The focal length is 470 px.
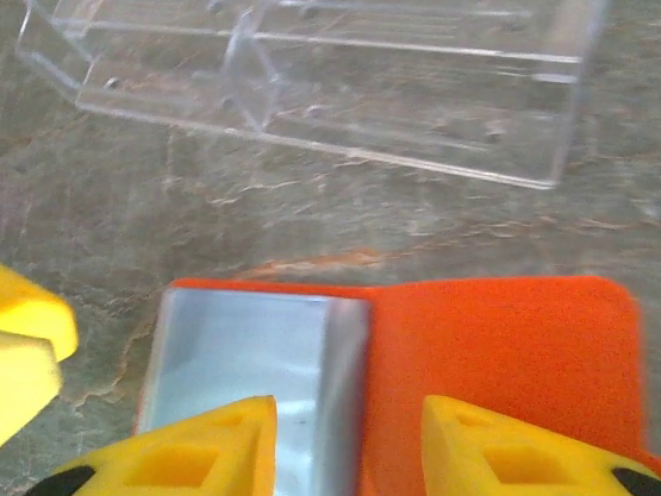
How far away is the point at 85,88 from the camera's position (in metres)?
0.207

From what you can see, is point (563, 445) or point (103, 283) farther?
point (103, 283)

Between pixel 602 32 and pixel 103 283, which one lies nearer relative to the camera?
pixel 602 32

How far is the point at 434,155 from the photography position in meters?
0.143

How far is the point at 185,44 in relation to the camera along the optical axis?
0.191m

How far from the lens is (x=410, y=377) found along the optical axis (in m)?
0.129

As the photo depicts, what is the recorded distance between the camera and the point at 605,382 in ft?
0.365

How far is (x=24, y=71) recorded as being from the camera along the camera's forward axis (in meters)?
0.227

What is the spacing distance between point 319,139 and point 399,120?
1.10 inches

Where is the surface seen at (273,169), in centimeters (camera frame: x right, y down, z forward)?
(-2.0, -2.8, 16.4)

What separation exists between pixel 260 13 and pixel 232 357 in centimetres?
11.9

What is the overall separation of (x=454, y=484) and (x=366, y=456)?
0.065 m

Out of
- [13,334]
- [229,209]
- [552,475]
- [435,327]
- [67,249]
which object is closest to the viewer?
[552,475]

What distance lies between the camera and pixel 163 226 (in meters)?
0.175

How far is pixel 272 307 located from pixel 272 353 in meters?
0.013

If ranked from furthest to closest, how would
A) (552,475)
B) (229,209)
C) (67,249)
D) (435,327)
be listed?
(67,249) > (229,209) > (435,327) > (552,475)

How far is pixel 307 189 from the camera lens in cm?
15.7

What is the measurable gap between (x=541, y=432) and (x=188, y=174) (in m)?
0.147

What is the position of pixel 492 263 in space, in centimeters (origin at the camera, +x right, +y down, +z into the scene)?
(4.6, 0.4, 13.1)

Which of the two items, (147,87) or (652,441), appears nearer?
(652,441)

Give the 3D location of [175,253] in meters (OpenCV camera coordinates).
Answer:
(-0.056, 0.002, 0.170)

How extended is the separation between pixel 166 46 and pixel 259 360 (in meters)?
0.139

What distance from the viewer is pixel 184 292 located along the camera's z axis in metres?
0.149
